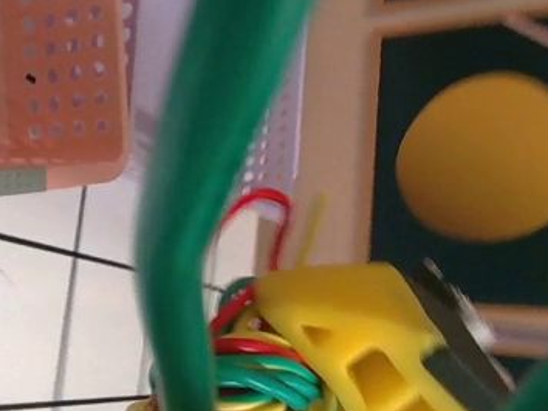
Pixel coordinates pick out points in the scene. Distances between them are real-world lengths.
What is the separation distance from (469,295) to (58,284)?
43.1 centimetres

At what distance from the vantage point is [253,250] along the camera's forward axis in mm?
675

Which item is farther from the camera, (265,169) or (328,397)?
(265,169)

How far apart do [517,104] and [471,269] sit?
17.8 cm

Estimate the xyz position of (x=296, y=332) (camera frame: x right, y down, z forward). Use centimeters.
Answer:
(0.5, 2.7, 13.0)

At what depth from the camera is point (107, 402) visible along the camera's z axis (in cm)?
43.4

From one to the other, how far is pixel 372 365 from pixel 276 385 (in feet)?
0.069

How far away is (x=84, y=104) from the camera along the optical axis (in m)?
0.326

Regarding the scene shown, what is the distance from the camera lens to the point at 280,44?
1.49 inches

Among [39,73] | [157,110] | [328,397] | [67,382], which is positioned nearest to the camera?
[328,397]

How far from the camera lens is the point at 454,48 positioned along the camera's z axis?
717 mm

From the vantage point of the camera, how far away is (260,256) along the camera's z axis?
2.281ft

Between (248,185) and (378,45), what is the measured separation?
0.283 metres

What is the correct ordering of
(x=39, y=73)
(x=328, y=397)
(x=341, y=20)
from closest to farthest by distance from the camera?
(x=328, y=397), (x=39, y=73), (x=341, y=20)

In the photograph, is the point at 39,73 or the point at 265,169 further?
the point at 265,169

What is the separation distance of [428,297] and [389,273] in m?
0.011

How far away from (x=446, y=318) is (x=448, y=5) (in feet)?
2.191

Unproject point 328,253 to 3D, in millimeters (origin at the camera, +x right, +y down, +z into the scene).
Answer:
(61, 56, 712)

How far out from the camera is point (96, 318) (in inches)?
16.69

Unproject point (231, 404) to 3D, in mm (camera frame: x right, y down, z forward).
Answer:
(-9, 41, 123)

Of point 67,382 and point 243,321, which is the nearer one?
point 243,321

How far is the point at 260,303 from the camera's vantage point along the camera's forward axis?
133 mm

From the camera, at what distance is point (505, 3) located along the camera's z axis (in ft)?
2.322
